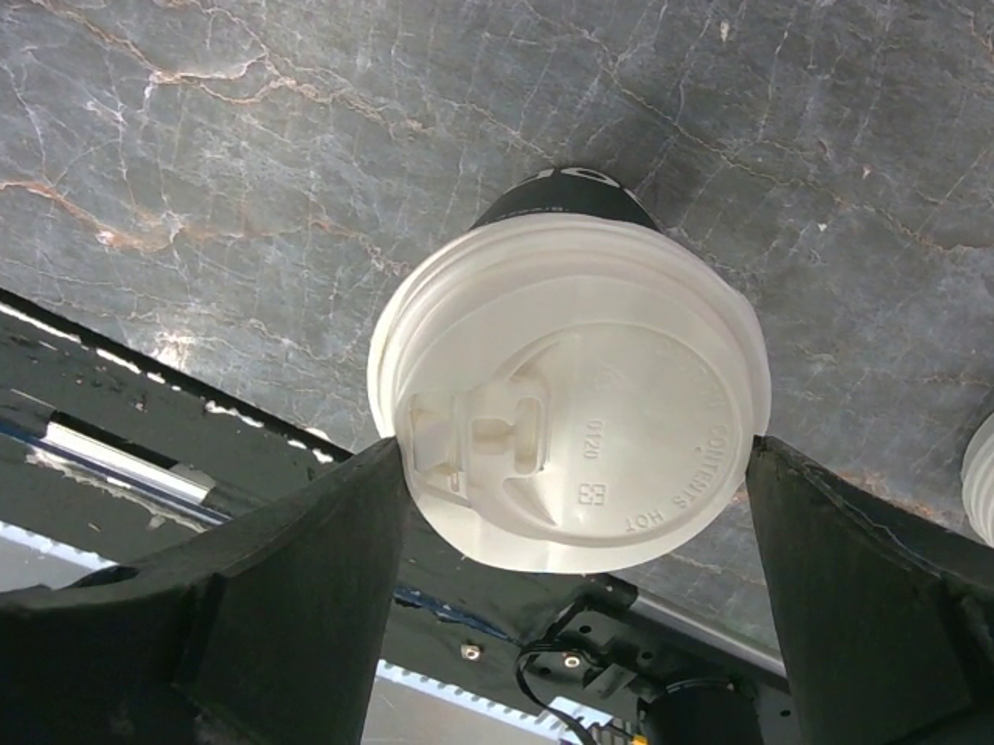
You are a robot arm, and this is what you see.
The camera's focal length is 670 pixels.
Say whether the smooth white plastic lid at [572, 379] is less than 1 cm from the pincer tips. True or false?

False

